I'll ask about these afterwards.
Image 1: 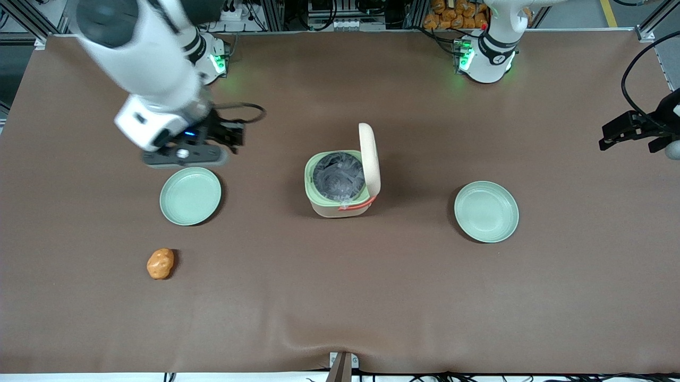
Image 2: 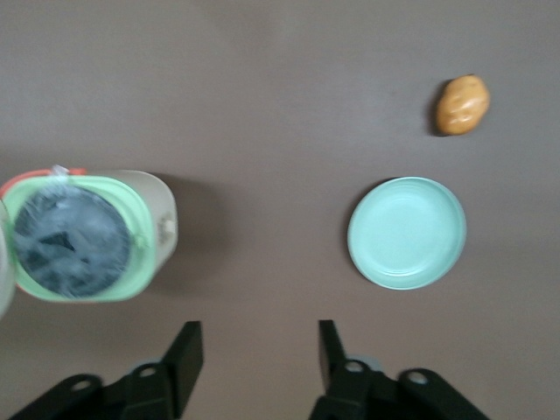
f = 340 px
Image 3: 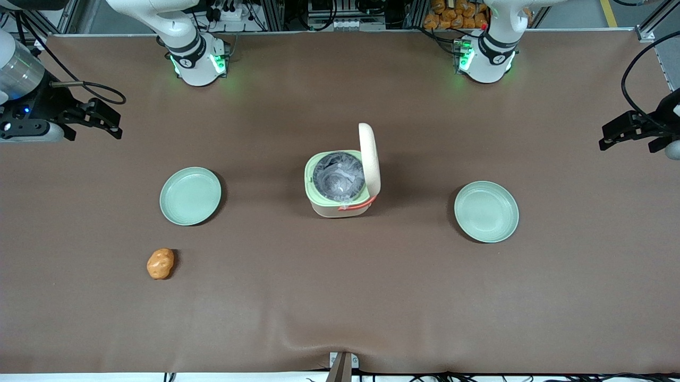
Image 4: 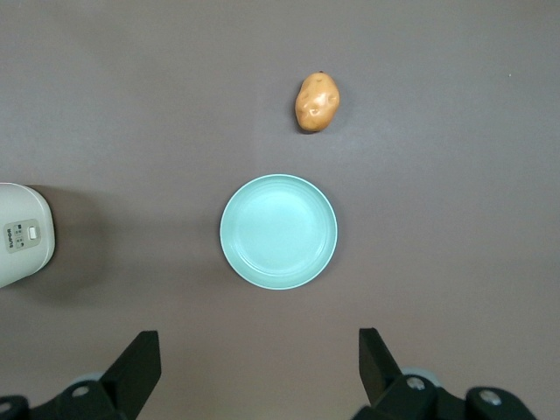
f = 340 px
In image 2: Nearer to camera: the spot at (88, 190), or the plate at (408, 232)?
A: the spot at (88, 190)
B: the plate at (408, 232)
A

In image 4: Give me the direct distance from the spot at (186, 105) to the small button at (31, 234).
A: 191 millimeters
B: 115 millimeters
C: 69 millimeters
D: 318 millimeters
D

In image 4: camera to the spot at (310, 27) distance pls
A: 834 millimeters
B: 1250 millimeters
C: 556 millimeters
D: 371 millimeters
C

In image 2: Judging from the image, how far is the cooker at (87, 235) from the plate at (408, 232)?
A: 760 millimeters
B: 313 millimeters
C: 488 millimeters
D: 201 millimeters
C

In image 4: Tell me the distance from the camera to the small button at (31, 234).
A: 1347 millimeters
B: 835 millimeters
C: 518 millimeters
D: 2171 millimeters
C

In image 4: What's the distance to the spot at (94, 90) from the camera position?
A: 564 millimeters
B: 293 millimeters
A

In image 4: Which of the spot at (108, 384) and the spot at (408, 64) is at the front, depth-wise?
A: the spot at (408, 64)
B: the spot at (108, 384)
B

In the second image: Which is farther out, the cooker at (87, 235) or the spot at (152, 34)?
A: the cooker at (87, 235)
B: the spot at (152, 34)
B

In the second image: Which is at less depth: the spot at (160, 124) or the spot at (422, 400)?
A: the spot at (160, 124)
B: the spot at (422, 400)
B

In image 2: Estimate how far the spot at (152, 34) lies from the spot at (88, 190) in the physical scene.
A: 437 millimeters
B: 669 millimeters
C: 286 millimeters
C

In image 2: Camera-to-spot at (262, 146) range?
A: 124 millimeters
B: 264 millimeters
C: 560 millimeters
C

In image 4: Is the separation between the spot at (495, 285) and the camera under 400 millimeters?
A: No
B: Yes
A

